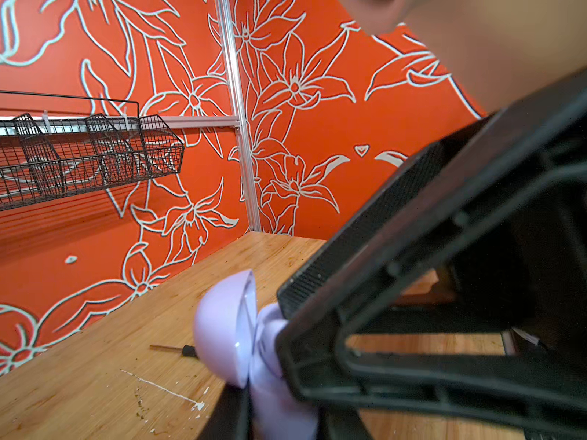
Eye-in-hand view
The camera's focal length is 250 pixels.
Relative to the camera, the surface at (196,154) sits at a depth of 76.7 cm.
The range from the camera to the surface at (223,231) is 88.7 cm.
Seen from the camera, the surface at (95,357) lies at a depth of 43.0 cm.
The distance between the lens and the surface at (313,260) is 8.5 cm.
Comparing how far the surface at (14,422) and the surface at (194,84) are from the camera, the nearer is the surface at (14,422).
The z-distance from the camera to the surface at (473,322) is 9.1 cm.
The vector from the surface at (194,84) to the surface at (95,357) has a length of 69.2 cm.
